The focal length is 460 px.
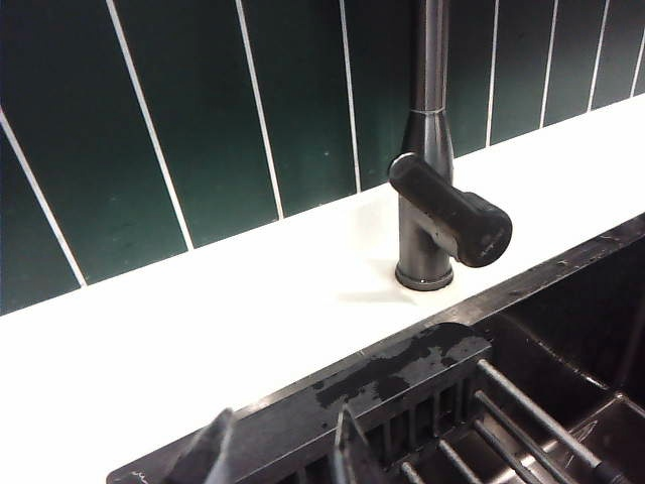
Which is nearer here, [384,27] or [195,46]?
[195,46]

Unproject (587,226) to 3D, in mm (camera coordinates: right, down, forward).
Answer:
(239, -16, 430)

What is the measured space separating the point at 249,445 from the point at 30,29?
0.862 feet

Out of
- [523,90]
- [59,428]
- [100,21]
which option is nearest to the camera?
[100,21]

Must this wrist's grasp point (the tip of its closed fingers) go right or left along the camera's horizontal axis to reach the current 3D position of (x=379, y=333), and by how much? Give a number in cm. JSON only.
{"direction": "right", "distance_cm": 4.5}

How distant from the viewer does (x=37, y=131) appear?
0.904 feet

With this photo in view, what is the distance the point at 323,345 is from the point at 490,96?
0.293 meters

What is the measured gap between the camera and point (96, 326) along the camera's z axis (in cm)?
33.4

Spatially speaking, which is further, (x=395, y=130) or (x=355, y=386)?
(x=395, y=130)

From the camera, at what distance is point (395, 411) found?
0.934ft

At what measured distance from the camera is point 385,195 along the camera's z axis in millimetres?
416

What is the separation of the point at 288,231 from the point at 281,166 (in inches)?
2.12

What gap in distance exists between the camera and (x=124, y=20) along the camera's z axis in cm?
27.3

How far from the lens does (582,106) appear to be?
1.695 ft

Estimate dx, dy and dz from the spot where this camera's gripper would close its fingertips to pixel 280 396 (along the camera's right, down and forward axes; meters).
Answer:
(-0.023, 0.059, 0.195)

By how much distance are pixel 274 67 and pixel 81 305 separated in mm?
217

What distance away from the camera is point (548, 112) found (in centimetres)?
49.4

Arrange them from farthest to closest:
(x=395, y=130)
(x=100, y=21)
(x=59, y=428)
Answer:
1. (x=395, y=130)
2. (x=59, y=428)
3. (x=100, y=21)

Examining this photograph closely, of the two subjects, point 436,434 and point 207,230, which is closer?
point 436,434

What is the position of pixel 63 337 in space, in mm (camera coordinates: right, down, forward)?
(-190, 67, 327)

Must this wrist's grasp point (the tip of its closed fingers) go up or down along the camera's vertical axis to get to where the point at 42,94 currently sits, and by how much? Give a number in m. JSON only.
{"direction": "up", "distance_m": 0.125}

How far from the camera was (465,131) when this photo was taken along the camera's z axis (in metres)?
0.451

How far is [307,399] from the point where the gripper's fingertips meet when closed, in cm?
19.7

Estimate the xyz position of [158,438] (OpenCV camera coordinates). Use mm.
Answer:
(-105, 118, 279)

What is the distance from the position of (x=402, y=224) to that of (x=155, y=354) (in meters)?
0.211

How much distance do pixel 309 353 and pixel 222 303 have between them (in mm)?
94

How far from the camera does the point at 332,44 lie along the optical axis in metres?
0.342
